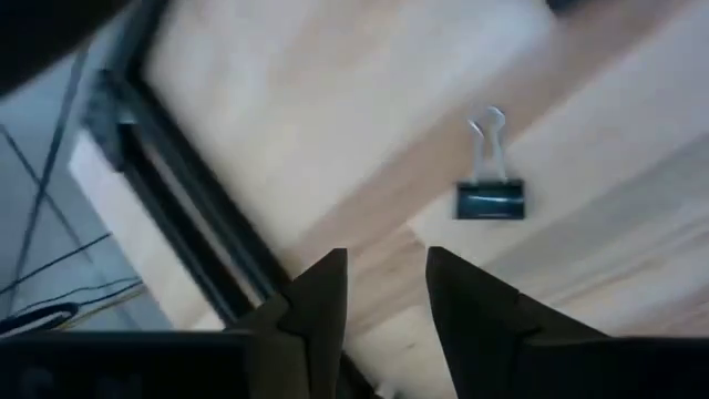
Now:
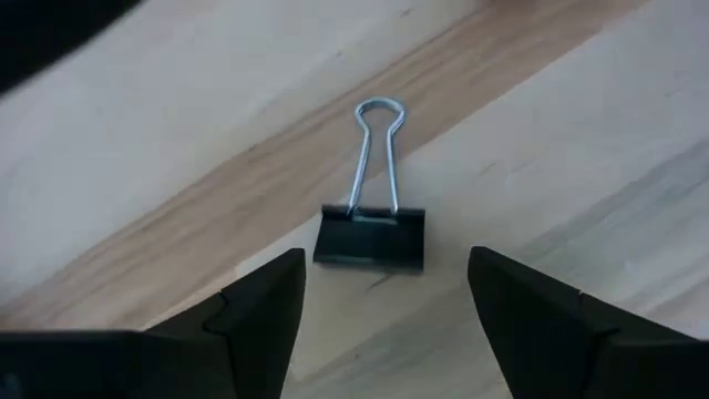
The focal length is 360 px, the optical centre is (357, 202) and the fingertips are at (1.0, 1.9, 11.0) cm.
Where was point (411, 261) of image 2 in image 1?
[516, 213]
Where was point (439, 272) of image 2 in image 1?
[535, 217]
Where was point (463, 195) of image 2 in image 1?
[550, 167]
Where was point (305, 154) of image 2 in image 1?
[441, 150]
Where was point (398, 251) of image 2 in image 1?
[507, 207]
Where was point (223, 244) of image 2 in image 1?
[394, 207]
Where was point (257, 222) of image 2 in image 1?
[415, 194]
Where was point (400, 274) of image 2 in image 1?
[509, 220]
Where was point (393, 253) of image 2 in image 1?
[504, 209]
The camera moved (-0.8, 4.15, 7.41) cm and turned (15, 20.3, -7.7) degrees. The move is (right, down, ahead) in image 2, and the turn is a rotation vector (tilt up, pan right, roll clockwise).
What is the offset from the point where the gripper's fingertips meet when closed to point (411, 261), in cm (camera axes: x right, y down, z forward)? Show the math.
Same point in image 1: (516, 213)
Lens distortion: small
Corrected for the turn = (516, 213) rotated by (-15, -20.3, 7.7) degrees = (374, 318)
Shift in y = 318 - 261 = 57 px
Pixels from centre = 318 - 202 = 116 px
Depth = (focal length * move down - pixels from centre * move ahead) / shift = (360 * 4.15 - 116 * 7.41) / 57 = (1494 - 859.56) / 57 = 634.44 / 57 = 11.1 cm
Right of the camera = (x - centre x) * depth / focal length = (411 - 357) * 11.1 / 360 = 1.7 cm
Down from the camera = (y - centre y) * depth / focal length = (261 - 202) * 11.1 / 360 = 1.8 cm
Offset = (right, down, depth) - fingertips = (1.7, 1.8, 11.1) - (1.0, 1.9, 11.0) = (0.7, -0.1, 0.1) cm
Would the fingertips close on that exact spot? yes
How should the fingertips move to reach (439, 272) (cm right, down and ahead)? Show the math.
Same point in image 1: (535, 217)
Lens distortion: small
Corrected for the turn = (535, 217) rotated by (-15, -20.3, 7.7) degrees = (390, 324)
Shift in y = 324 - 272 = 52 px
Pixels from centre = 324 - 202 = 122 px
Depth = (focal length * move down - pixels from centre * move ahead) / shift = (360 * 4.15 - 122 * 7.41) / 52 = (1494 - 904.02) / 52 = 589.98 / 52 = 11.3 cm
Right of the camera = (x - centre x) * depth / focal length = (439 - 357) * 11.3 / 360 = 2.6 cm
Down from the camera = (y - centre y) * depth / focal length = (272 - 202) * 11.3 / 360 = 2.2 cm
Offset = (right, down, depth) - fingertips = (2.6, 2.2, 11.3) - (1.0, 1.9, 11.0) = (1.6, 0.3, 0.3) cm
Would the fingertips close on that exact spot? yes
